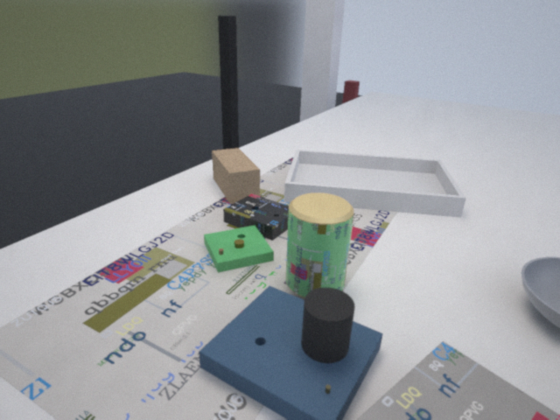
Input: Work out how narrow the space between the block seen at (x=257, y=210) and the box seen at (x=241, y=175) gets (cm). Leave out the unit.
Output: 2
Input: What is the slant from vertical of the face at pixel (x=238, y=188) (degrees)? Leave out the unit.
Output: 0
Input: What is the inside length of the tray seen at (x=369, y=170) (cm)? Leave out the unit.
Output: 29
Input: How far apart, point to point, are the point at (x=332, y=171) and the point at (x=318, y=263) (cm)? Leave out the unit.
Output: 41
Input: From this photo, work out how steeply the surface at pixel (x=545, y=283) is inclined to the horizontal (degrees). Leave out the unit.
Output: 41
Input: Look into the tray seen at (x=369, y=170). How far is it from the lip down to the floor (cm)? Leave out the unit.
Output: 3
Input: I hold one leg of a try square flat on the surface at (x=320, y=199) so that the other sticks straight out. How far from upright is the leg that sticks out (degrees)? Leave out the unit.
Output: 0
